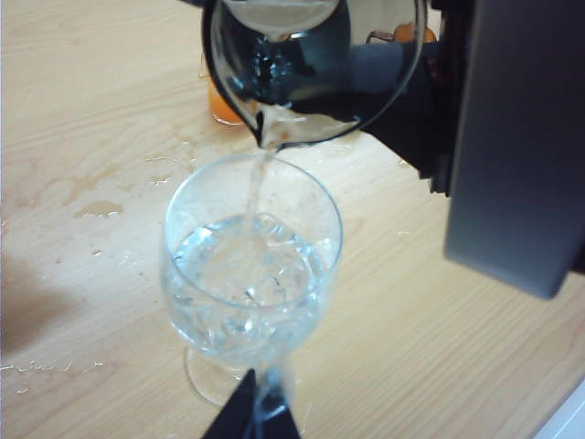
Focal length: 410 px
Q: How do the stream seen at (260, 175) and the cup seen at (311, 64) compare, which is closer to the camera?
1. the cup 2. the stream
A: 1
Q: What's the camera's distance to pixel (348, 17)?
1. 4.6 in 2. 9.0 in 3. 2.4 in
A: 1
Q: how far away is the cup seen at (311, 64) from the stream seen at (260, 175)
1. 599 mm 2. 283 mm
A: 2
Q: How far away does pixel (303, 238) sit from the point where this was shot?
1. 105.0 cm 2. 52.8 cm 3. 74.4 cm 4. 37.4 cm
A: 4
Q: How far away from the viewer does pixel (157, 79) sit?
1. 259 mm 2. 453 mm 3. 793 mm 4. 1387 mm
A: 2
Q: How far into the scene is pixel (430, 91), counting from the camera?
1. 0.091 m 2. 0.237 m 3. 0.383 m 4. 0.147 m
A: 4
